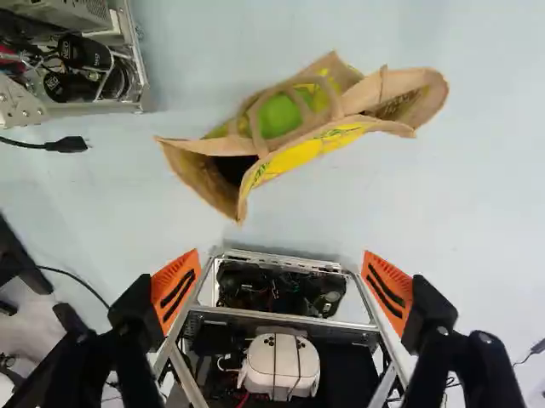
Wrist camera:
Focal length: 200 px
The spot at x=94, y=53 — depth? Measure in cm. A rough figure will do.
37 centimetres or so.

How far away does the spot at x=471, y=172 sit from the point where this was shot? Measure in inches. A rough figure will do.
That's 26 inches.

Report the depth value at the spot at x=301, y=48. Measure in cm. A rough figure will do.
It's roughly 52 centimetres from the lens.

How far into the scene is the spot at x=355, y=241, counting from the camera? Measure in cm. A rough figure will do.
Approximately 80 centimetres.

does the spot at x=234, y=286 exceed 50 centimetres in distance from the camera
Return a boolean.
true

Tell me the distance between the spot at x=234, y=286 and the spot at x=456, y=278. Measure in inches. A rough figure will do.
Looks like 37 inches.

